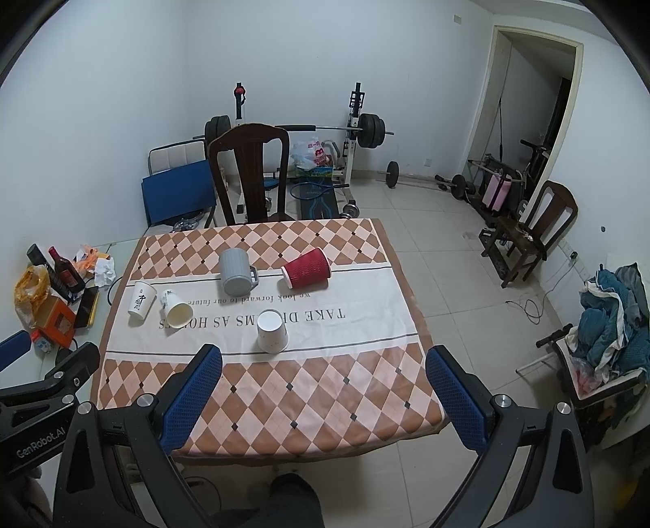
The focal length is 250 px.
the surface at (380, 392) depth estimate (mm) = 497
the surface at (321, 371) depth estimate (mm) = 526
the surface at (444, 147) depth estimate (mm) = 2457
